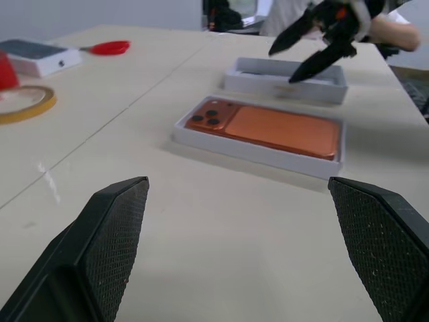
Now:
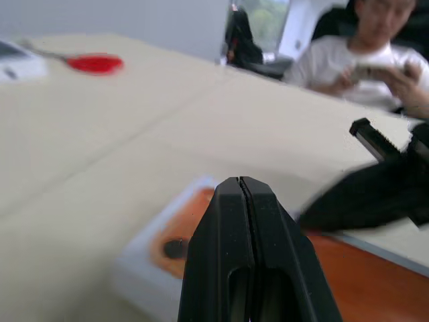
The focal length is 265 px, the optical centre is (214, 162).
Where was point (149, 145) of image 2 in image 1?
[169, 85]
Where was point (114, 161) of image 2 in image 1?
[151, 95]
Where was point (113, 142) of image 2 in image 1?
[146, 87]
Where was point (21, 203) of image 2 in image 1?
[112, 118]
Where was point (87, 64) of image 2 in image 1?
[105, 49]
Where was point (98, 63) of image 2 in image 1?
[113, 47]
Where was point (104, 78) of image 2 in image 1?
[121, 56]
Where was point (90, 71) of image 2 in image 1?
[109, 53]
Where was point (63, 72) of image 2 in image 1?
[91, 58]
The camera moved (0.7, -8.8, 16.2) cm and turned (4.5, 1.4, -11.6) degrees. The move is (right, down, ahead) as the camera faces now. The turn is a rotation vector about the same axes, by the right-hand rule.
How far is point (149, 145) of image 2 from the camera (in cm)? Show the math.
Same point in image 1: (169, 85)
Lens distortion: small
Without the rotation = (169, 85) rotated by (-4.5, -1.4, 11.6) degrees = (177, 99)
Disparity in y = 99 - 145 = -46 px
Pixels from centre = 99 - 162 = -63 px
Depth = (focal length × move down - pixels from centre × move ahead) / disparity = (265 × (-8.8) - (-63) × 16.2) / (-46) = (-2332 - (-1020.6)) / (-46) = -1311.4 / (-46) = 28.5 cm
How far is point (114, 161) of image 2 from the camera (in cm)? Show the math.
Same point in image 1: (151, 95)
Lens distortion: small
Without the rotation = (151, 95) rotated by (-4.5, -1.4, 11.6) degrees = (158, 105)
Disparity in y = 105 - 161 = -56 px
Pixels from centre = 105 - 162 = -57 px
Depth = (focal length × move down - pixels from centre × move ahead) / disparity = (265 × (-8.8) - (-57) × 16.2) / (-56) = (-2332 - (-923.4)) / (-56) = -1408.6 / (-56) = 25.2 cm
